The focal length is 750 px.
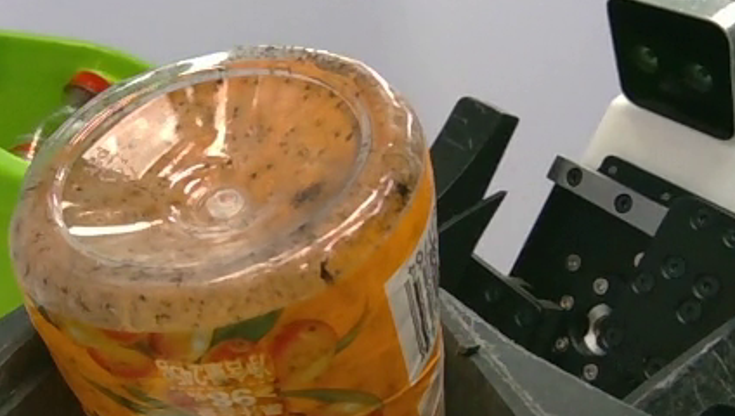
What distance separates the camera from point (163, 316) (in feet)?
0.272

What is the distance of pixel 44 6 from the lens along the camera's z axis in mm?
918

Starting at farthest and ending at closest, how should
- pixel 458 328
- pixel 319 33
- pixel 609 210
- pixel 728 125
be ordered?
pixel 319 33, pixel 609 210, pixel 728 125, pixel 458 328

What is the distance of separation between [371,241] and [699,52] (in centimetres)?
15.5

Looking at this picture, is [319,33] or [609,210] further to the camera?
[319,33]

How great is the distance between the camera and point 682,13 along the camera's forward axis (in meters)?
0.207

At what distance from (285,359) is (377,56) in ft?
2.638

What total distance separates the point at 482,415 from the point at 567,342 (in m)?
0.151

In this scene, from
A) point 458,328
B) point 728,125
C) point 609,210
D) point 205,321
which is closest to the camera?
point 205,321

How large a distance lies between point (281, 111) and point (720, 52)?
5.63 inches

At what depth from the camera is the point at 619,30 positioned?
0.750ft

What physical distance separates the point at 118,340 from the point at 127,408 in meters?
0.016

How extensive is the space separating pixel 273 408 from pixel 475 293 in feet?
0.562

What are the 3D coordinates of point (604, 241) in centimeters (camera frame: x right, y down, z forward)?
(7.2, 1.1, 24.1)

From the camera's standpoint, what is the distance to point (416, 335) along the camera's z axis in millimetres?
102

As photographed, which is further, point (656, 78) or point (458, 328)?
point (656, 78)

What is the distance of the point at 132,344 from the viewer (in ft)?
0.279

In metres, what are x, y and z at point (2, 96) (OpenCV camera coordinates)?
(-0.286, -0.087, 0.558)

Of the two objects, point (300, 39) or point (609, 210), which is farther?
point (300, 39)

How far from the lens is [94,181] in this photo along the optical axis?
100mm

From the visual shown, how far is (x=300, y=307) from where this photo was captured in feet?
0.283

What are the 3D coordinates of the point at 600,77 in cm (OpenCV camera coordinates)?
(25.2, -14.3, 85.4)

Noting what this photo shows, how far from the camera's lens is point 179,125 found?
109 mm
